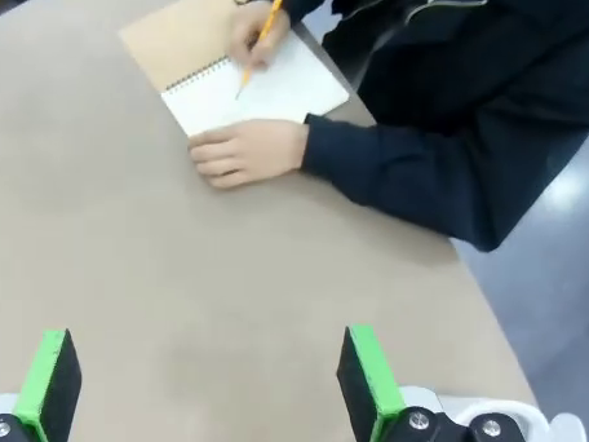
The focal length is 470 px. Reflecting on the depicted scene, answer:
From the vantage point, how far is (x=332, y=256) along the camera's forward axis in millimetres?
552

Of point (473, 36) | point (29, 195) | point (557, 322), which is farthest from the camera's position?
point (557, 322)

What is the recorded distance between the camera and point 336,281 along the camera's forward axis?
545 millimetres

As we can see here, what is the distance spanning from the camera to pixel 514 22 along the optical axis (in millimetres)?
436

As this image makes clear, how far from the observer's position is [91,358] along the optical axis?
1.603ft

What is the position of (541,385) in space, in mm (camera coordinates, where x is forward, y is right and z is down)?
(1430, 882, 567)

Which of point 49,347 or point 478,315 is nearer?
point 49,347

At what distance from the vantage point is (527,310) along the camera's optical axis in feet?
4.926

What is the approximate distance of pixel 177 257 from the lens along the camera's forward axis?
0.534 m

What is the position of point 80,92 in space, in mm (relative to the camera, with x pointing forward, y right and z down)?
(585, -291, -179)

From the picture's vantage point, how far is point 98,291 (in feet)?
1.681

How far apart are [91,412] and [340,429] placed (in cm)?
28.5

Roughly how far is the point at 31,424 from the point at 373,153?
0.479m

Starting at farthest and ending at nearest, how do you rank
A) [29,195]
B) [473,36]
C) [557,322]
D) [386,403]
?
[557,322] > [29,195] > [473,36] > [386,403]

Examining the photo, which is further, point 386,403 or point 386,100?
point 386,100

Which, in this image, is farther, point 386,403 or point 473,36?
point 473,36

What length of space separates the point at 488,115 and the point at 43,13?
66.2cm

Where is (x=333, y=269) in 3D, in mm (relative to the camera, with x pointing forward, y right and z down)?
(548, 46, 56)

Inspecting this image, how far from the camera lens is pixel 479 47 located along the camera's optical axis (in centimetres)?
48.3

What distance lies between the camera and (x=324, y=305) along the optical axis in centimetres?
53.5

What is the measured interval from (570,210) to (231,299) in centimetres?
161.2

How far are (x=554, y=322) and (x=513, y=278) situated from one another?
0.240 m

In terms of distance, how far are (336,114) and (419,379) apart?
34.8cm
